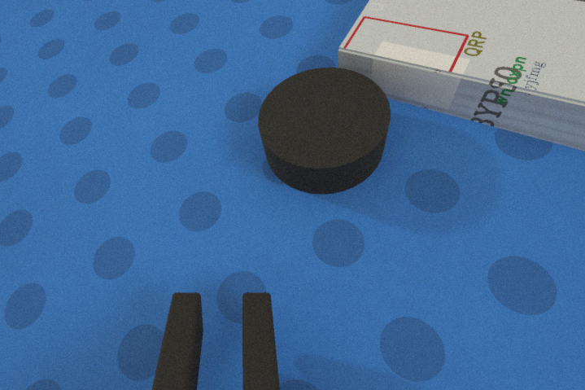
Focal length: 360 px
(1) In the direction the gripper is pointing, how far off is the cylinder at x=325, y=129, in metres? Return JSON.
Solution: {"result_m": 0.050}
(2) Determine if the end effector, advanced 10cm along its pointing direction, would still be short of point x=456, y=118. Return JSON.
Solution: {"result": false}
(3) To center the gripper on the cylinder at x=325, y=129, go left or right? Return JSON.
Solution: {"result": "right"}
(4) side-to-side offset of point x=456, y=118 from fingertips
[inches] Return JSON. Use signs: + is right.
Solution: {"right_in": 3.9}
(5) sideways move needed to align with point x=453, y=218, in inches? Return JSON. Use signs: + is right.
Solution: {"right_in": 3.4}
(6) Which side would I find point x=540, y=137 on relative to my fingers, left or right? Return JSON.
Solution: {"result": "right"}
